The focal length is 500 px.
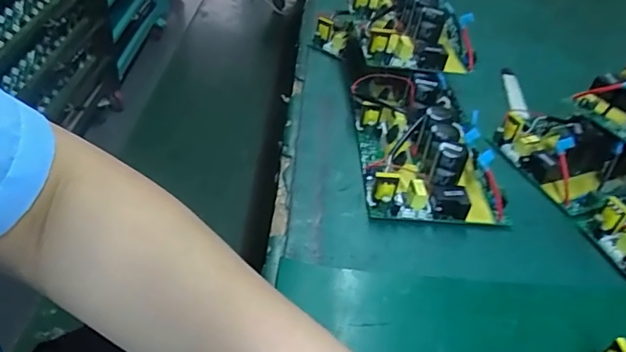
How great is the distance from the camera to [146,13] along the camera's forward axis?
2051 millimetres

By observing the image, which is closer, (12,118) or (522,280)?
(12,118)

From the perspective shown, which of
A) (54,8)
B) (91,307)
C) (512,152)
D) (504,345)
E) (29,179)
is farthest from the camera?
(54,8)

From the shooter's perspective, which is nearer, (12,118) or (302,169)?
(12,118)

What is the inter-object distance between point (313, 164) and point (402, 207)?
0.357 feet

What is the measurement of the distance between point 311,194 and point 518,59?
51.9 centimetres

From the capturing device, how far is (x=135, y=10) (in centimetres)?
200.3

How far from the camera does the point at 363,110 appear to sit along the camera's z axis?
22.41 inches

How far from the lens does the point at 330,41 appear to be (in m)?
0.717

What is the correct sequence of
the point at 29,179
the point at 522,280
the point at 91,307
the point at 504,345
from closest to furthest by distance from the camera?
1. the point at 29,179
2. the point at 91,307
3. the point at 504,345
4. the point at 522,280

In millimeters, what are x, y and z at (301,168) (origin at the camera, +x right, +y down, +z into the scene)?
(-12, -8, 521)

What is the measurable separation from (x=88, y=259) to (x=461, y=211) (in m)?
0.328

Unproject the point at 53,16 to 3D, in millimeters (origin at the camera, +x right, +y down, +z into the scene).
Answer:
(-672, -412, 1314)

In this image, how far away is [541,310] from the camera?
40.9 cm

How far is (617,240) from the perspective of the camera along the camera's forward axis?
1.537 feet

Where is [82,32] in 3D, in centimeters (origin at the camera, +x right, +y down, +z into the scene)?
(-71.5, -44.5, 157.7)

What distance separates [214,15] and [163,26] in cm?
30.5

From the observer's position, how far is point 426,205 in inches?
18.80

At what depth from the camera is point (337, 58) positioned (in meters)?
0.710

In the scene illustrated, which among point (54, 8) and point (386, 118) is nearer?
point (386, 118)

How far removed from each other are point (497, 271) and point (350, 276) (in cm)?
13.2

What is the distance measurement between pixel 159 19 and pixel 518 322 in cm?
218.4

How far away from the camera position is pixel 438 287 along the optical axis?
16.36 inches
